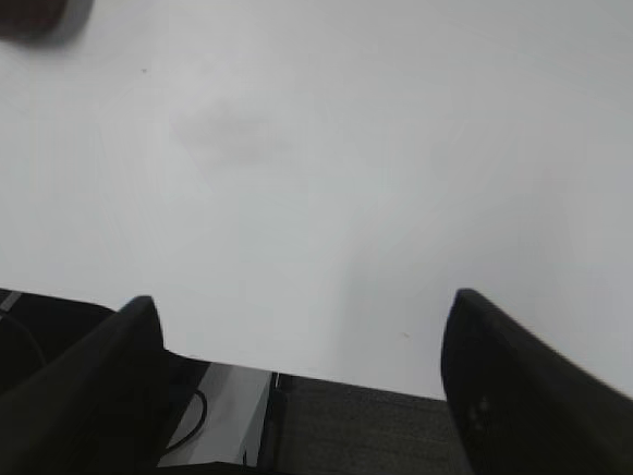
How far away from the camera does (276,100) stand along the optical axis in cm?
27.7

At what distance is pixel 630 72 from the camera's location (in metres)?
0.259

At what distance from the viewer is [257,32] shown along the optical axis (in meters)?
0.275

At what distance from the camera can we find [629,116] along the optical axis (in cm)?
26.1

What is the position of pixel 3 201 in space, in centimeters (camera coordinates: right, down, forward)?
(-17.4, -2.0, 29.8)

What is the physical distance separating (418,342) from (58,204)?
0.686ft

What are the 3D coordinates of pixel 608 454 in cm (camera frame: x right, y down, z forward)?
(3.4, 2.6, 6.4)

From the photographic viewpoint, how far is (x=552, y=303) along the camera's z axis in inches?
10.71

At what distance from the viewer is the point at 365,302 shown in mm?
282

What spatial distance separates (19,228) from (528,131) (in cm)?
27.7

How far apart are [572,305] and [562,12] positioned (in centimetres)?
14.3

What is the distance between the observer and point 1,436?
0.230ft

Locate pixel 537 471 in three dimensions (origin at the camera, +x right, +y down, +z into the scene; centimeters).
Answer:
(3.2, 3.4, 8.0)

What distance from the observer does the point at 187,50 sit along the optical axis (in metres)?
0.280

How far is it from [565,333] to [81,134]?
10.79 inches

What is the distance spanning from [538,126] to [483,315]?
19.2 cm

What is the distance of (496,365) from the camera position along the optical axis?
9.4 centimetres
